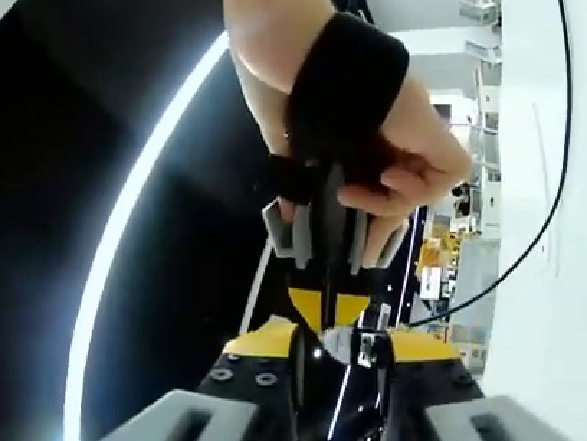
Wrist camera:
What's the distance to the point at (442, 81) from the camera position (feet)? Maybe 12.1 feet.
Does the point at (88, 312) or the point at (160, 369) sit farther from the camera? That's the point at (160, 369).
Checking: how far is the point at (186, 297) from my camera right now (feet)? 8.2 feet.
